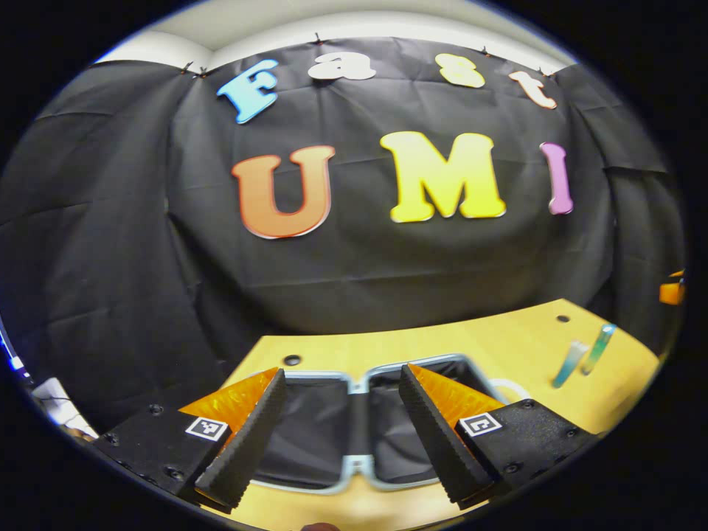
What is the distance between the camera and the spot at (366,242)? 60.7cm.
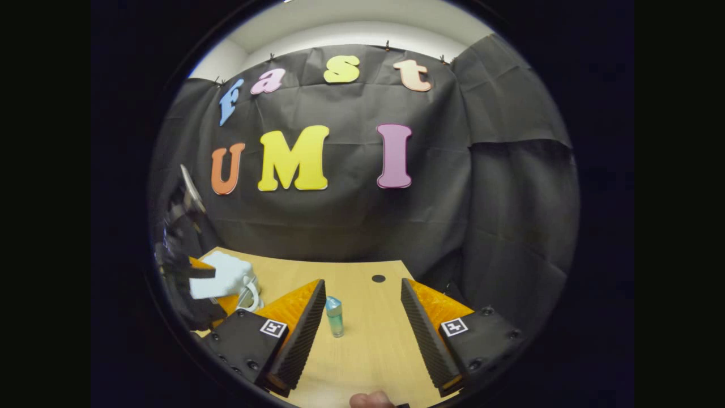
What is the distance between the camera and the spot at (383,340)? 36.1cm.
